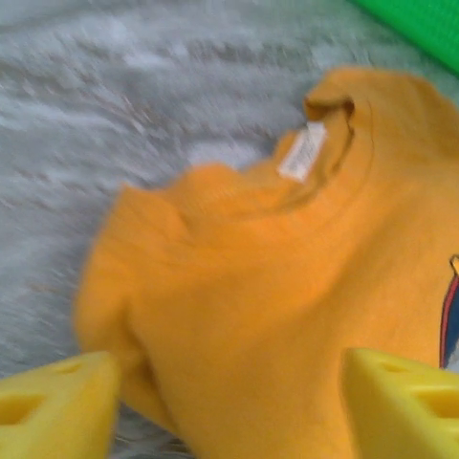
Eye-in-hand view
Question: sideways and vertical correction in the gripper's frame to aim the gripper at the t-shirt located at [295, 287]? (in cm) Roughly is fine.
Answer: right by 3 centimetres and down by 3 centimetres

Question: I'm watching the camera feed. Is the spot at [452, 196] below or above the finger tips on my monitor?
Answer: above

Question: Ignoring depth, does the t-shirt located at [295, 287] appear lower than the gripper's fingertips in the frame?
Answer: no

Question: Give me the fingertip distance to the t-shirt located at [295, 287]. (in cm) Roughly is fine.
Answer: approximately 9 centimetres

